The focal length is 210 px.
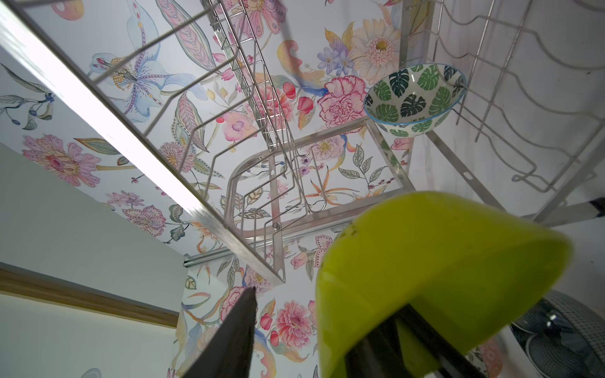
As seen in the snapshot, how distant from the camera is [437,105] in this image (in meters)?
0.304

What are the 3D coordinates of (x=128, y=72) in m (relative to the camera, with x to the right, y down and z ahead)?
(-0.331, -0.200, 0.421)

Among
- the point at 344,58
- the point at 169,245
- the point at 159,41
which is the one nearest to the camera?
the point at 159,41

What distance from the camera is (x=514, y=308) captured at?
0.361ft

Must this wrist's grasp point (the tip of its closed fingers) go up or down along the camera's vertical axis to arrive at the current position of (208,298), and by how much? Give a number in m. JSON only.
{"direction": "down", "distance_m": 0.392}

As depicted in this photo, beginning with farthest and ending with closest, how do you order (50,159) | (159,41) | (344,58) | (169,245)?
(169,245)
(50,159)
(344,58)
(159,41)

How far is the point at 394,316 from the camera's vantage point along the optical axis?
0.432 ft

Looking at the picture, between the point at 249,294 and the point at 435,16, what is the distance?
18.66 inches

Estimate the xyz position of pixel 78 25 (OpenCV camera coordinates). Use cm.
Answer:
(-37.0, -24.7, 36.2)

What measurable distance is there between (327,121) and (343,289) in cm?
51.5

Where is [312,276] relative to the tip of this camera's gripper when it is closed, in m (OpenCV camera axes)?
(0.067, 0.282, 0.679)

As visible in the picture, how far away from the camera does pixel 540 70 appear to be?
0.223 metres

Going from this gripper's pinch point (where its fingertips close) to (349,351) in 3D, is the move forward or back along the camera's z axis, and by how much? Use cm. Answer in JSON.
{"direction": "back", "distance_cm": 2.2}

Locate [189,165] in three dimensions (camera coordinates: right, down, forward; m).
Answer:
(-0.298, -0.036, 0.604)

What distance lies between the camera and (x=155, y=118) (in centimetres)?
48.7

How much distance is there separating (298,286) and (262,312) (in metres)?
0.152

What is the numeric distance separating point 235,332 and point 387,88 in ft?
1.203

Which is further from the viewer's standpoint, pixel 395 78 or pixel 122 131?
pixel 395 78

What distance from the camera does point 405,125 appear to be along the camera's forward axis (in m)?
0.265

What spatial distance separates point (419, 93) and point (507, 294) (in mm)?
293

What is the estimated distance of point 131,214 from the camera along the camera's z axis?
2.345 ft

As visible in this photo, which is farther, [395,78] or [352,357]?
[395,78]

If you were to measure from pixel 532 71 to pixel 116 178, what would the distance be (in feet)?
2.829

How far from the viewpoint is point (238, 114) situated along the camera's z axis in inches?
20.10

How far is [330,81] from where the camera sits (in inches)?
18.85

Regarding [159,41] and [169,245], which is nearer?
[159,41]

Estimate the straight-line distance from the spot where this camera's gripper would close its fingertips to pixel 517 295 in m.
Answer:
0.116
